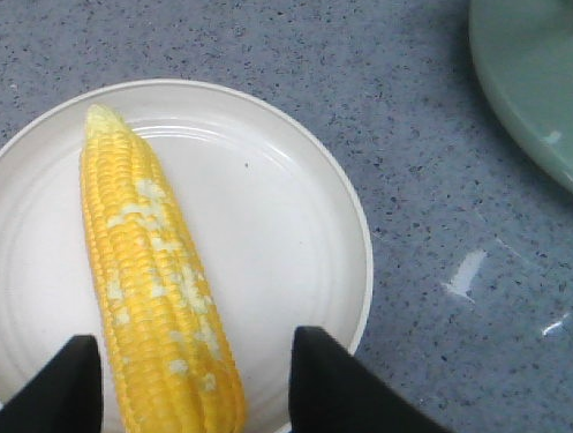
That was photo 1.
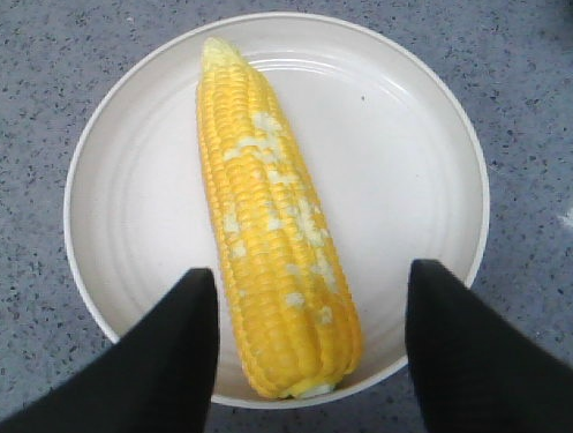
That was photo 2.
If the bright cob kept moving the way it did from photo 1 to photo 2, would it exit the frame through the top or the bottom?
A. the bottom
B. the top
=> B. the top
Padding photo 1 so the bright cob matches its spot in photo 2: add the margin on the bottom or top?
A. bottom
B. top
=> A. bottom
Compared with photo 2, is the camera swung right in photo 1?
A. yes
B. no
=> A. yes
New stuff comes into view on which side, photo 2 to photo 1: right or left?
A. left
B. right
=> B. right
